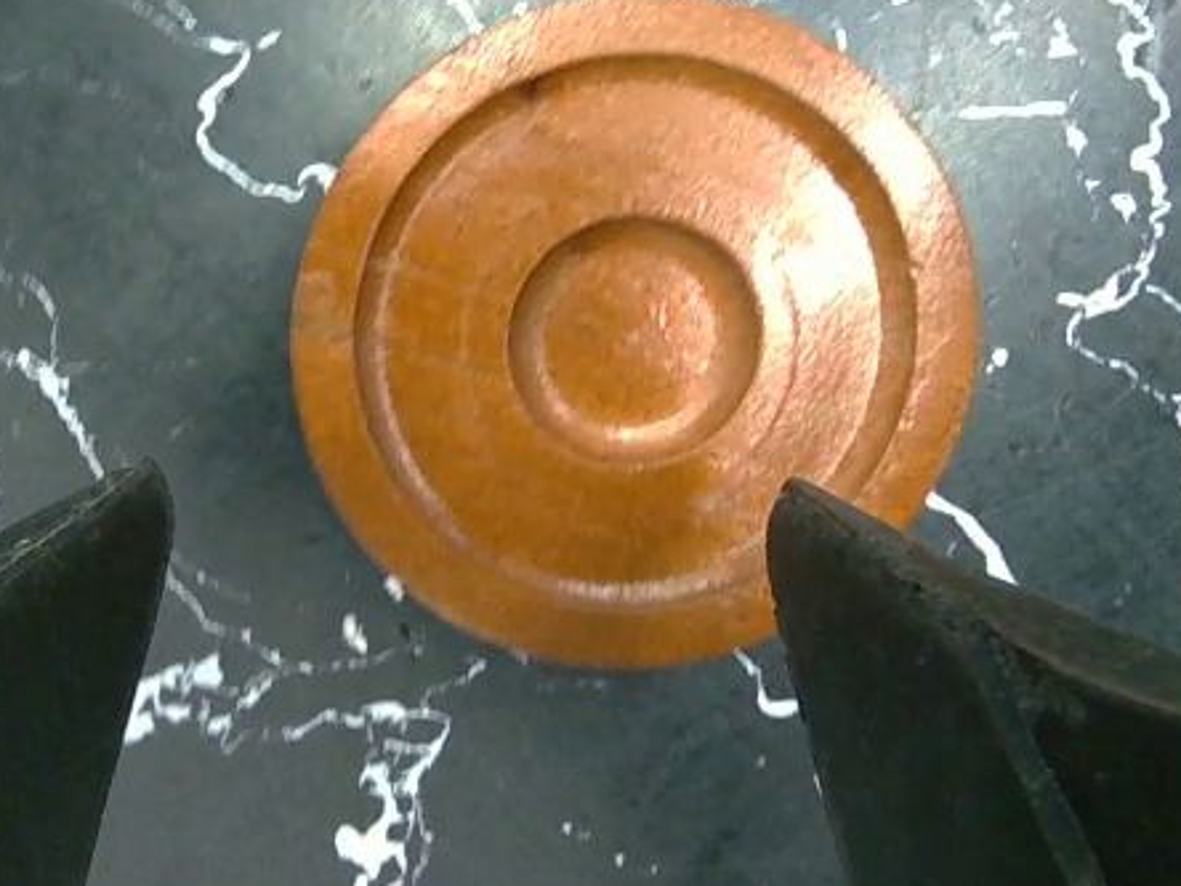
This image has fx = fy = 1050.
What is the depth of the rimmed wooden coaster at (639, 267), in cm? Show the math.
True span ~ 10.8 cm
Edge pixels: (366, 548), (893, 104)
Span in the image = sqrt((893 - 366)**2 + (548 - 104)**2) = 689 px
Depth = focal length * true span / span in the image = 1050 * 10.8 / 689 = 16.5 cm
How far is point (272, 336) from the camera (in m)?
0.175
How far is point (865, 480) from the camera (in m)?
0.171
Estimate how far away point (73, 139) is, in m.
0.167
